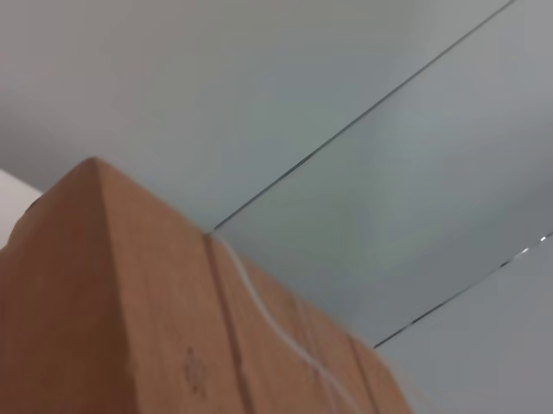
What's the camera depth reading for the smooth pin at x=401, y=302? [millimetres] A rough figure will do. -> The camera can't see the smooth pin from here.
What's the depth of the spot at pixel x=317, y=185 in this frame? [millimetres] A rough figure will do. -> I'd say 679 mm.
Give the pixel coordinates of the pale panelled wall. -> x=346, y=86
